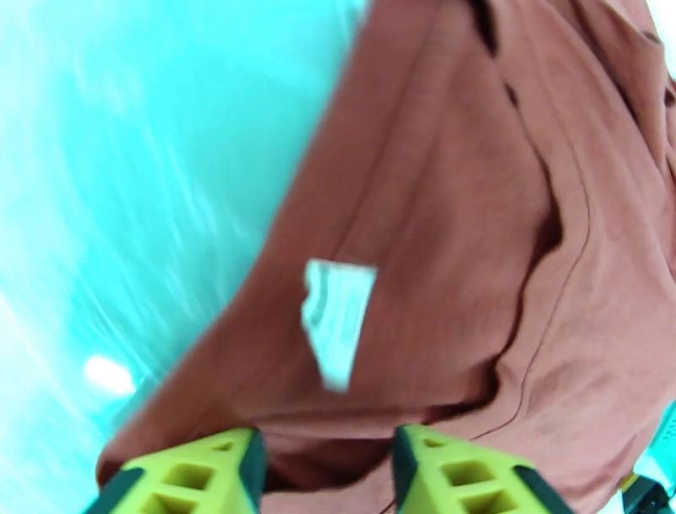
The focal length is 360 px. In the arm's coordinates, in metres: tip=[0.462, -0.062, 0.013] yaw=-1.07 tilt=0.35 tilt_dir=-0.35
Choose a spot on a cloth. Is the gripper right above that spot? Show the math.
Cloth: pixel (489, 163)
Where the gripper would land: (333, 431)
Gap right in the picture ≈ 0.045 m
Gap up in the picture ≈ 0.074 m
Picture right, in the arm's axes = (cos(yaw), sin(yaw)) = (cos(-1.07), sin(-1.07)) = (0.480, -0.877)
Picture up, in the arm's axes = (-sin(yaw), cos(yaw)) = (0.877, 0.480)
Move = gap right × picture right + gap up × picture up = 0.045 × (0.480, -0.877) + 0.074 × (0.877, 0.480) = (0.086, -0.004) m
New position = tip + move = (0.462, -0.062) + (0.086, -0.004) = (0.548, -0.066) m
Length of the move = √(0.086² + (-0.004)²) = 0.086 m
Lined up (within 0.02 m)? 0.086 ≥ 0.02, so no
